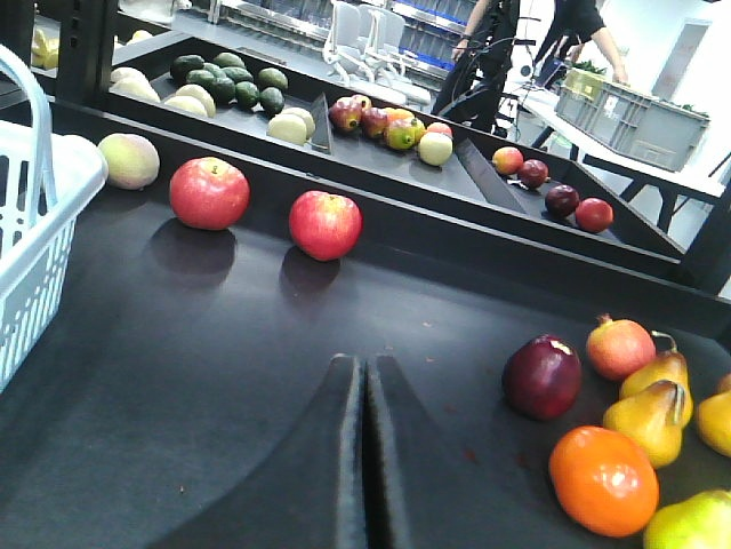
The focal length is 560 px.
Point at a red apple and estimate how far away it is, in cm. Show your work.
Position in the image: (209, 189)
Edges: (169, 193), (249, 193)
Apparent size = 249 − 169 = 80 px
Physical size ≈ 9.8 cm
Depth = focal length × physical size ÷ apparent size = 560 × 9.8 ÷ 80 = 68.6 cm
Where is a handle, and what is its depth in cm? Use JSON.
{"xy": [24, 79], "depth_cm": 31.4}
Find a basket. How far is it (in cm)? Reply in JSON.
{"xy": [51, 174], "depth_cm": 36.4}
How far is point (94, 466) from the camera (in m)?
0.392
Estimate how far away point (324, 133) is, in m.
1.204
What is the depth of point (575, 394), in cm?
58.4
